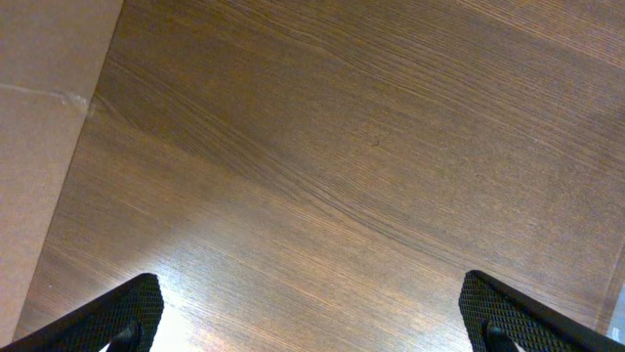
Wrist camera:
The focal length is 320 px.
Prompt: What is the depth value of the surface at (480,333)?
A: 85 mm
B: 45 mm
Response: A: 85 mm

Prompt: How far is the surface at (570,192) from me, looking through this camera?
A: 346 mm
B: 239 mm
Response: A: 346 mm

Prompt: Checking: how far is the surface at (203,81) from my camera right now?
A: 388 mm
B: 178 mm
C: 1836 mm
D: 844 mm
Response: A: 388 mm

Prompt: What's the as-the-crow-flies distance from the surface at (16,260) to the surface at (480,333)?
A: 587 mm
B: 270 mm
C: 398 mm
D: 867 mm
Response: A: 587 mm

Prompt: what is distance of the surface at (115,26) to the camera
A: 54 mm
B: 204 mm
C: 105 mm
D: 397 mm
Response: D: 397 mm

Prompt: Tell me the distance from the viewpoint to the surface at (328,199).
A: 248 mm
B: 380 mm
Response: B: 380 mm

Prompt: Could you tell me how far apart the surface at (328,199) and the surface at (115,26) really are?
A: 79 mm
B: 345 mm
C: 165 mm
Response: B: 345 mm

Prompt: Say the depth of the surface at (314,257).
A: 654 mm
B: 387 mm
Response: B: 387 mm

